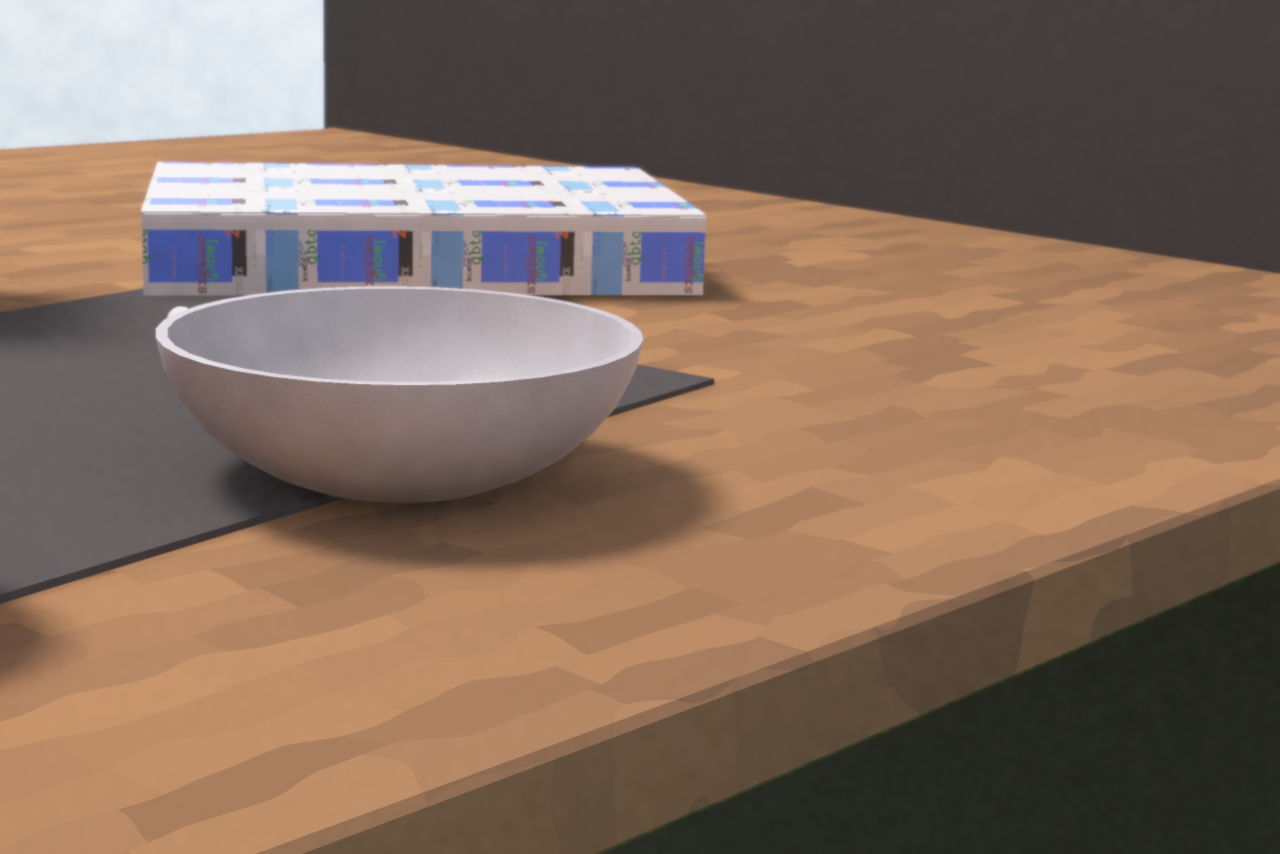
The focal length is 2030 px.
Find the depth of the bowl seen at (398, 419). About 19.6 inches from the camera.
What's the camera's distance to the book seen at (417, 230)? Around 32.4 inches.
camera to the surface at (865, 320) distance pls 32.4 inches.
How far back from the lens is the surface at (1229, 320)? About 33.4 inches from the camera.
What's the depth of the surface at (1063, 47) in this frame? About 40.7 inches from the camera.
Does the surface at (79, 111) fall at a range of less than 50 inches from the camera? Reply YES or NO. NO
